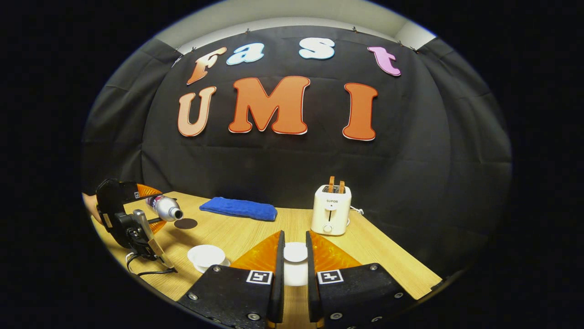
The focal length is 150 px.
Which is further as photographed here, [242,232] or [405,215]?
[405,215]

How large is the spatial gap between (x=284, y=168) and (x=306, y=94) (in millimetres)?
383

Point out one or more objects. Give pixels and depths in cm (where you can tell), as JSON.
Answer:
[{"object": "white teacup lid", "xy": [295, 252]}, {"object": "folded blue cloth", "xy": [238, 209], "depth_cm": 58.0}, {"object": "dark round coaster", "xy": [185, 223], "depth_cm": 40.9}, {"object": "wooden table", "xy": [388, 260], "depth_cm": 23.4}, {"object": "black cable", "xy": [165, 272]}, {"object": "cream toaster", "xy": [331, 209], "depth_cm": 40.4}]

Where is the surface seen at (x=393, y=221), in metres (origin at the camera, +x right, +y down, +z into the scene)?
(0.489, 0.297, 0.547)

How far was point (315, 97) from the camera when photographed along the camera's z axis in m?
0.548

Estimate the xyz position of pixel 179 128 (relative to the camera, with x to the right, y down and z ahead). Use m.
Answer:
(-0.689, -0.274, 0.648)

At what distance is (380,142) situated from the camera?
53.6 cm

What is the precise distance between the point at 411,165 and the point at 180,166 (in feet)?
3.997

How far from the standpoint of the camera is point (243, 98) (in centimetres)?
59.1

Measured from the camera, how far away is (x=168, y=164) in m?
0.697

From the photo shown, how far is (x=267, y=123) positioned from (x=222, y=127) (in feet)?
0.768

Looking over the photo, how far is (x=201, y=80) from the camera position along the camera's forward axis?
601mm

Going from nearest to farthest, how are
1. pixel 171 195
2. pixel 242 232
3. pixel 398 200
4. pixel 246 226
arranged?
pixel 242 232
pixel 246 226
pixel 398 200
pixel 171 195

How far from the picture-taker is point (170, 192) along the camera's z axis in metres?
0.718

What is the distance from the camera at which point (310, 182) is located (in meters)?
0.633

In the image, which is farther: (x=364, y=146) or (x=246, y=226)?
(x=364, y=146)

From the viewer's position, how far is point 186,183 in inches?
27.28

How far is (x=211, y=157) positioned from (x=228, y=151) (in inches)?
4.29
